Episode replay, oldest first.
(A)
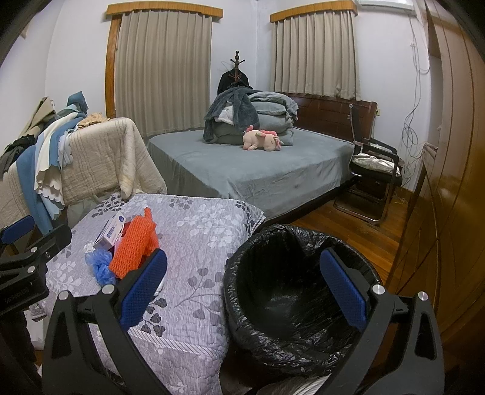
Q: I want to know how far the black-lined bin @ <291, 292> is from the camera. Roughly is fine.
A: 0.5 m
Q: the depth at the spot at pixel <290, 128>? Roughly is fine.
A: 1.6 m
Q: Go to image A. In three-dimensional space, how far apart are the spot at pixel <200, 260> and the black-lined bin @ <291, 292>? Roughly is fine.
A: 0.3 m
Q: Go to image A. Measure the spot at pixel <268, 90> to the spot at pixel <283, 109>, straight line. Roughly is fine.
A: 1.8 m
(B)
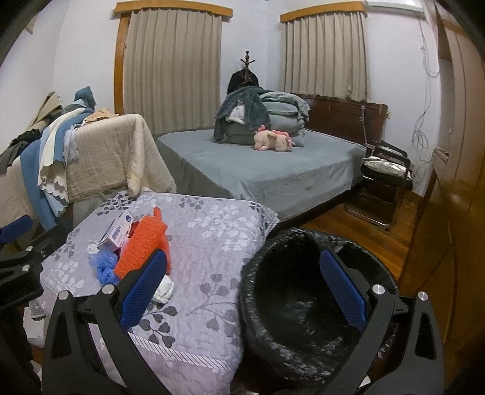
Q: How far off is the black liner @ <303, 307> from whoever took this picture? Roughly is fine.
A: 0.4 m
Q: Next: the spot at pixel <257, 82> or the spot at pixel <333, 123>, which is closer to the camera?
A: the spot at pixel <333, 123>
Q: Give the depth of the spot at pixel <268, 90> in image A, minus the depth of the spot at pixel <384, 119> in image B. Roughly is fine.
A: 1.2 m
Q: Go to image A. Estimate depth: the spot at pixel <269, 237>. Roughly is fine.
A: 0.4 m
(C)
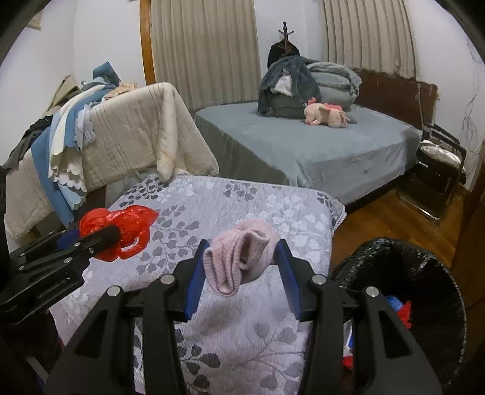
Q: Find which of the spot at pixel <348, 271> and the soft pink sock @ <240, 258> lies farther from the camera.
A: the spot at pixel <348, 271>
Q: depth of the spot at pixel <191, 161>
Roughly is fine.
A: 0.7 m
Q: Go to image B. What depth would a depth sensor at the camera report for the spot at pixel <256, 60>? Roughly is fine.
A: 2.6 m
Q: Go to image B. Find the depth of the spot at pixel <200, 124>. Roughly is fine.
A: 2.7 m
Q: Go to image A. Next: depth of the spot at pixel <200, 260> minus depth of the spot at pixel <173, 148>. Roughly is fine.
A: -1.1 m
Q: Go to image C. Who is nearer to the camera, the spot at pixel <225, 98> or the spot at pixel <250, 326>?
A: the spot at pixel <250, 326>
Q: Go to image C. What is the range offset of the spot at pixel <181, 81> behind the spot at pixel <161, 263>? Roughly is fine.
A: 1.6 m
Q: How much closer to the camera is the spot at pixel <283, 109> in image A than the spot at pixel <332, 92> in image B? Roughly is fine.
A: 0.6 m
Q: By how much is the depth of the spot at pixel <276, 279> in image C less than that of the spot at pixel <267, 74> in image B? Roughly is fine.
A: 2.6 m
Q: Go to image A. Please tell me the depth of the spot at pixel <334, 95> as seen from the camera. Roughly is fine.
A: 2.0 m
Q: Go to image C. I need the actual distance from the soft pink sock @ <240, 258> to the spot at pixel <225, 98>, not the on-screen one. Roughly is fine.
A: 2.7 m
